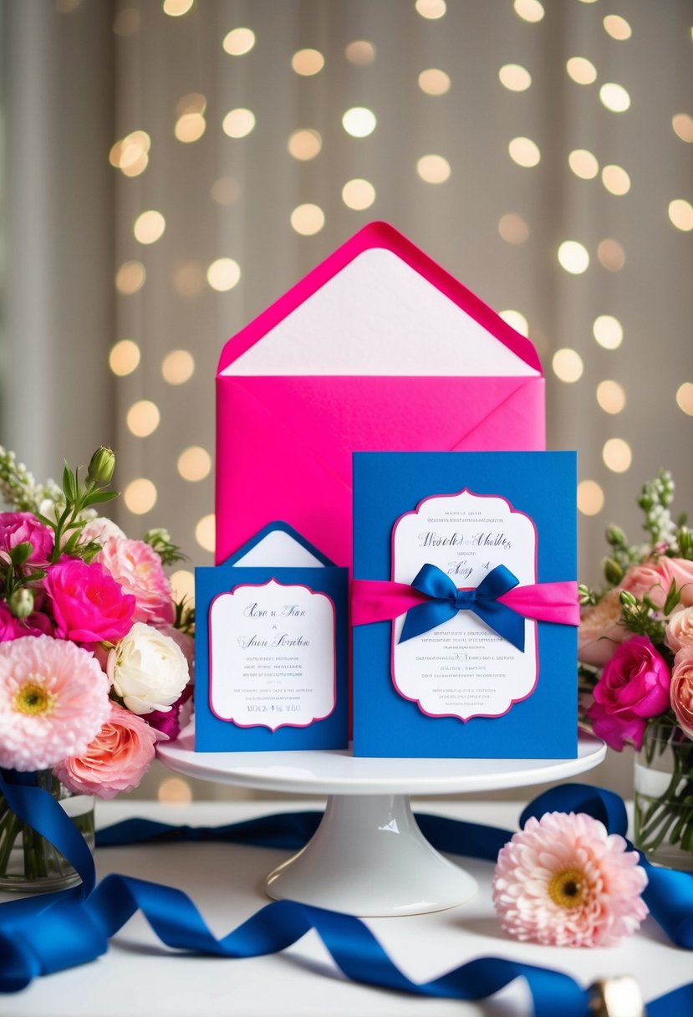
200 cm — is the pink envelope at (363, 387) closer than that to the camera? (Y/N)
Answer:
Y
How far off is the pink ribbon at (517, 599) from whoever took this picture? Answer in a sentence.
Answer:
Relative to the camera, the pink ribbon at (517, 599) sits at a depth of 85.4 cm.
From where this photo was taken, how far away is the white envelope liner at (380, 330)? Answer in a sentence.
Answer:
The white envelope liner at (380, 330) sits 94.0 cm from the camera.
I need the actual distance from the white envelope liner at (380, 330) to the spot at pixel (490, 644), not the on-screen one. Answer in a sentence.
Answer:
The vector from the white envelope liner at (380, 330) to the spot at pixel (490, 644) has a length of 21.8 cm.
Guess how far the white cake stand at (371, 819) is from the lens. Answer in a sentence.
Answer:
The range from the camera to the white cake stand at (371, 819) is 88.2 cm.
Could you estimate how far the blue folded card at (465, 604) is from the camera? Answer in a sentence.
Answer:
From the viewpoint of this photo, the blue folded card at (465, 604) is 85.3 cm away.
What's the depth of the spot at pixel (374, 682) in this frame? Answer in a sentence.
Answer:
From the look of it, the spot at pixel (374, 682) is 85.6 cm from the camera.
